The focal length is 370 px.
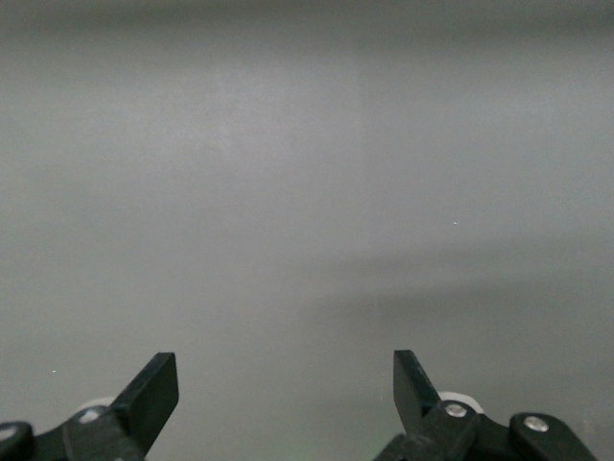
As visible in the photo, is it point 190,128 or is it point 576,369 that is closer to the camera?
point 190,128

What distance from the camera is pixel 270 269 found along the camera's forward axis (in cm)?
61.0

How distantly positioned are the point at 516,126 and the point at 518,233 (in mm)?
169

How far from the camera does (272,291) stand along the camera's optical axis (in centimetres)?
61.5

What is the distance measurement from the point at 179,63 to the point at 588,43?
614mm

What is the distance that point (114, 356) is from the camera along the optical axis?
63.6 cm

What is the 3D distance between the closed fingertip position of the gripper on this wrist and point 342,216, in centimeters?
44.5

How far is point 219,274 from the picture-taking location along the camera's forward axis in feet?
2.008

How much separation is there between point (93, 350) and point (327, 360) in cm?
40.3

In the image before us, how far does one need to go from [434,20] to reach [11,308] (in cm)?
82.5

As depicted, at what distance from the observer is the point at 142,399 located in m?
0.120

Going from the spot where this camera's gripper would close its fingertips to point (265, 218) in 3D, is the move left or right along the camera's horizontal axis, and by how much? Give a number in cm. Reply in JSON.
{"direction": "left", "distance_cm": 6.1}

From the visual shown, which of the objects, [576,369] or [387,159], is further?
[576,369]

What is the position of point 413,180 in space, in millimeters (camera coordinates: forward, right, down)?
(586, 164, -86)

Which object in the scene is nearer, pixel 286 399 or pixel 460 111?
pixel 460 111

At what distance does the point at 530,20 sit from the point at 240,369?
0.713 m

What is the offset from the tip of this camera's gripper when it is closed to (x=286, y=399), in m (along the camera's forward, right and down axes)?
(0.481, -0.031, 0.224)

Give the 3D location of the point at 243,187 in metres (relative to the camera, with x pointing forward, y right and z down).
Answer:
(0.590, -0.106, -0.074)

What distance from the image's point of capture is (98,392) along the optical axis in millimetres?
646

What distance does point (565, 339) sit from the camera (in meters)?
0.623

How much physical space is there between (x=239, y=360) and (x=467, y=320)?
15.43 inches

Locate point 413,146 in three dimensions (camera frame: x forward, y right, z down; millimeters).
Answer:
(577, 162, -137)

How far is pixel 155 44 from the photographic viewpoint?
558mm

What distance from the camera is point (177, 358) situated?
25.01 inches

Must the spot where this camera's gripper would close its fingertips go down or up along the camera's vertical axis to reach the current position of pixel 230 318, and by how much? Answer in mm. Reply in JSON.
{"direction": "down", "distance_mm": 78}
